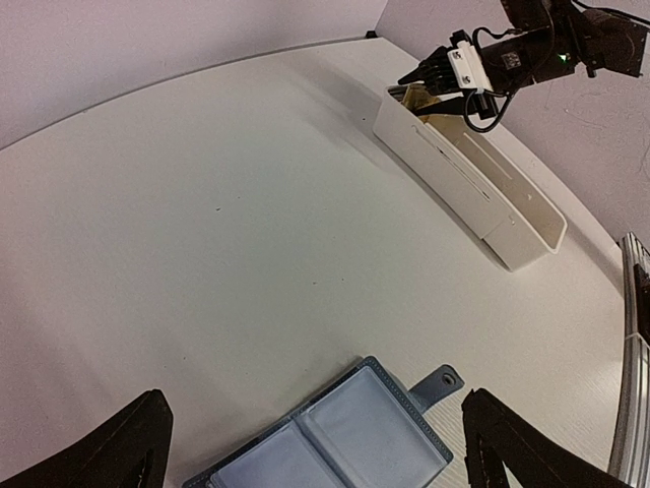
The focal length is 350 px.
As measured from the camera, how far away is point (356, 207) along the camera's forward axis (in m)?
0.34

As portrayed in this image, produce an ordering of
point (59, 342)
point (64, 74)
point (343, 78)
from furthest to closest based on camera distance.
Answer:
point (343, 78) > point (64, 74) > point (59, 342)

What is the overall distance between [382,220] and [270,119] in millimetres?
169

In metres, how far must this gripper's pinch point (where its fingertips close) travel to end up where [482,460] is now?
0.05

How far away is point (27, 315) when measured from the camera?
0.18 metres

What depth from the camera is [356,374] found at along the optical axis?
0.23m

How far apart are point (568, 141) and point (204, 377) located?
743 mm

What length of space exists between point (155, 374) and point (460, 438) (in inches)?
9.20

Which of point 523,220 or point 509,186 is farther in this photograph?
point 509,186

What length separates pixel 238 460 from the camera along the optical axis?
0.18 m

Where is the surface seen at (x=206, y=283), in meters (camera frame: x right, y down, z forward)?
(-0.079, 0.033, 0.244)

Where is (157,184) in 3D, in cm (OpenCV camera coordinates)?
(-13.6, -4.7, 27.8)

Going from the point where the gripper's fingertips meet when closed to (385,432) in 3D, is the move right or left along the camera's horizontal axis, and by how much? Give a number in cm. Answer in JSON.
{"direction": "right", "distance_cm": 5.1}

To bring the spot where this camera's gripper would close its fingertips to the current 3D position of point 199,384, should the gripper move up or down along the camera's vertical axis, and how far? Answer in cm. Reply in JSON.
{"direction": "down", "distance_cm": 4.2}

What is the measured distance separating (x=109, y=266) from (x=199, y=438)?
0.448ft

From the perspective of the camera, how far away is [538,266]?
38.6 cm

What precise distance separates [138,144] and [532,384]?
0.46m

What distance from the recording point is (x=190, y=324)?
0.729ft

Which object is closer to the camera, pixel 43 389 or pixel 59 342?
pixel 43 389

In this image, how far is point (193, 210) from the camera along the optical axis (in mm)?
275

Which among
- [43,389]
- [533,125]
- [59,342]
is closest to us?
[43,389]

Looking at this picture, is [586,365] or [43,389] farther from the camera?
[586,365]

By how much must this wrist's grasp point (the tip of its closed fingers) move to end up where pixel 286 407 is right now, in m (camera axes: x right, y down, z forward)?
(-0.018, 0.059, 0.118)

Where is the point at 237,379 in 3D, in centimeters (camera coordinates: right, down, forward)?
(-5.1, 9.3, 21.2)

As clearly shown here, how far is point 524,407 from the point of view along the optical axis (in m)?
0.26

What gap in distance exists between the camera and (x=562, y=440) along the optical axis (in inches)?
9.85

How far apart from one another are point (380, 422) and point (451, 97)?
51.7 centimetres
